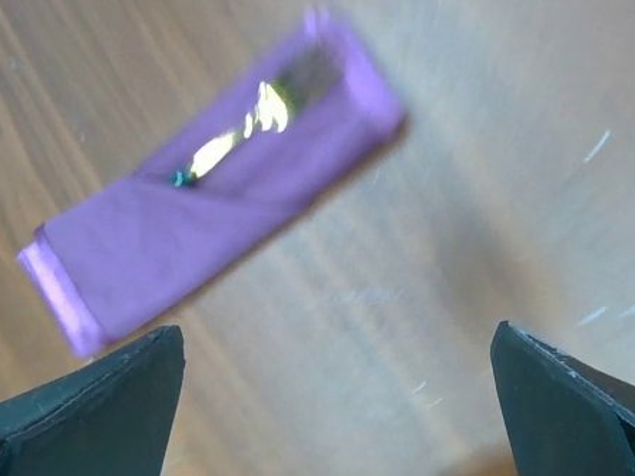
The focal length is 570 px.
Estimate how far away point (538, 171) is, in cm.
29.0
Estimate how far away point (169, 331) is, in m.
0.141
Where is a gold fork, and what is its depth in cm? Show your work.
Position in the image: (311, 73)
Edge pixels: (177, 187), (332, 55)
Size in pixels = √((332 − 177)² + (187 − 55)²) = 204 px
True size ≈ 11.7 cm
Depth = focal length × true size ÷ size in pixels = 570 × 11.7 ÷ 204 = 32.7 cm
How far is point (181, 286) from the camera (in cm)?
33.3
